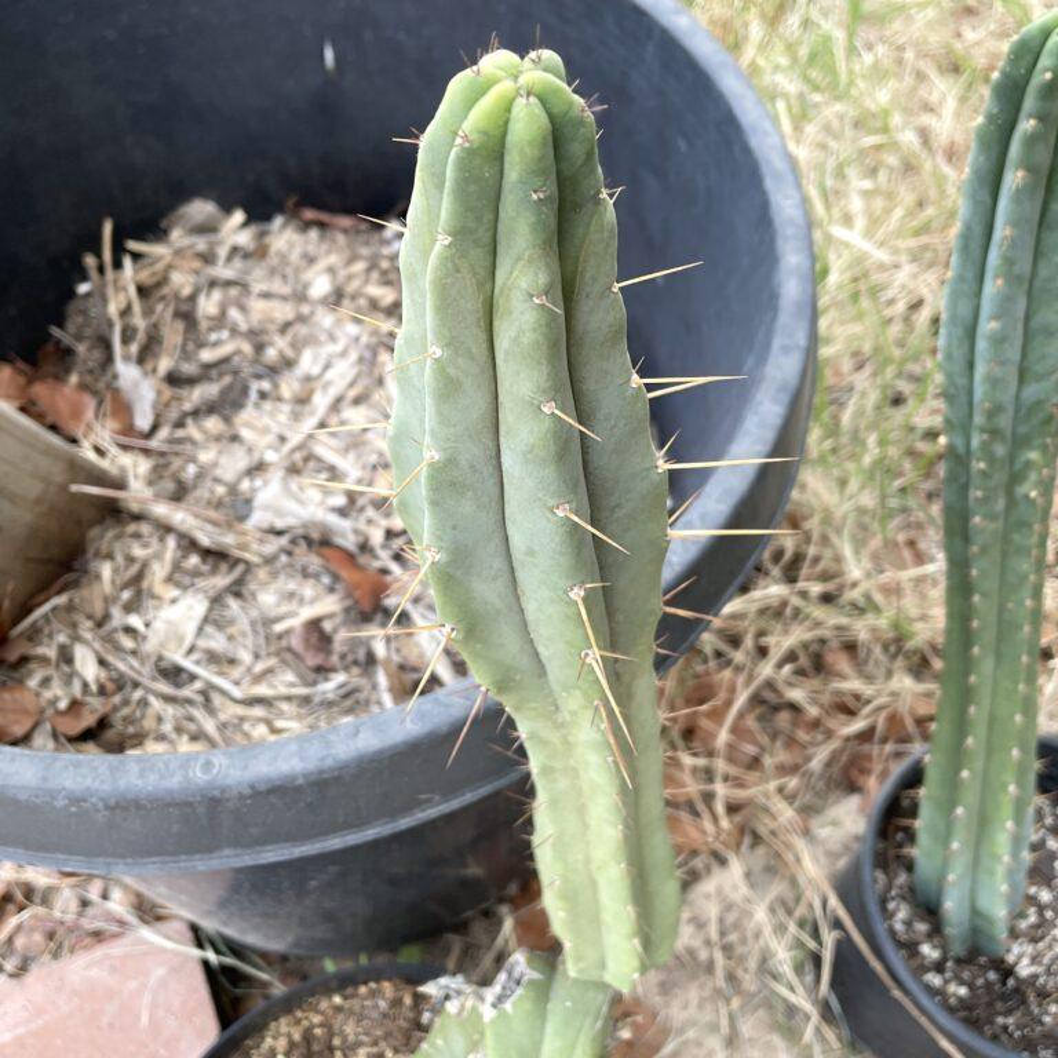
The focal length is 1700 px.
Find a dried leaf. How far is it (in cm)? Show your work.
Pixel: (327, 218)
Opposite edges: (288, 208), (365, 226)
Apparent span = sqrt((365 - 288)^2 + (226 - 208)^2) = 79 px
Real span ≈ 4.1 cm
Depth = focal length * real span / apparent span = 1700 * 4.1 / 79 = 88.2 cm
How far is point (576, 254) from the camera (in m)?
0.452
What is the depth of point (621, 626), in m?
0.512
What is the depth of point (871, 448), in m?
0.854
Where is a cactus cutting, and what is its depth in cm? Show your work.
Pixel: (542, 485)
Opposite edges: (480, 65), (617, 981)
Apparent span = sqrt((617 - 480)^2 + (981 - 65)^2) = 926 px
Real span ≈ 25.8 cm
Depth = focal length * real span / apparent span = 1700 * 25.8 / 926 = 47.4 cm
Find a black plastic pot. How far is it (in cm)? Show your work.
Pixel: (313, 991)
Opposite edges: (203, 1057), (434, 966)
Apparent span = sqrt((434 - 203)^2 + (1057 - 966)^2) = 248 px
Real span ≈ 9.9 cm
Depth = focal length * real span / apparent span = 1700 * 9.9 / 248 = 67.9 cm
